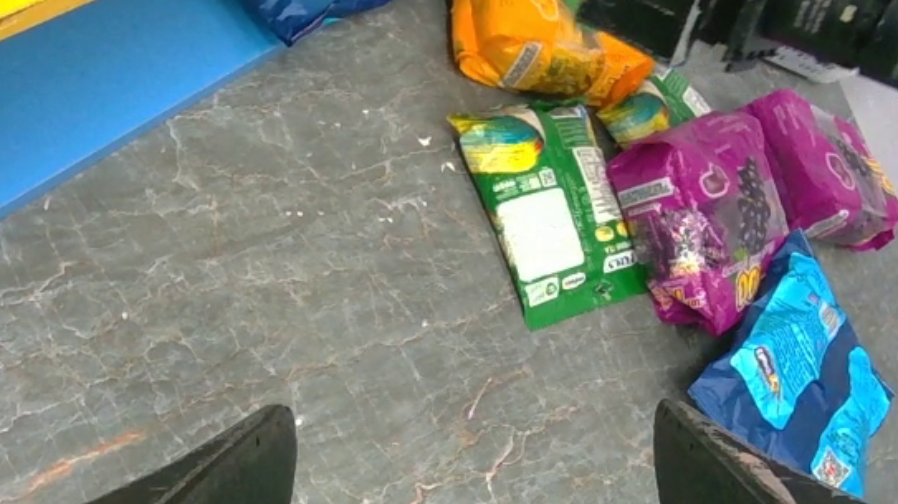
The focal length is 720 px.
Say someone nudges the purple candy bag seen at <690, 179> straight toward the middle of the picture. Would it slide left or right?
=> left
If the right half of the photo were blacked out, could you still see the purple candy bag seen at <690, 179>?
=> no
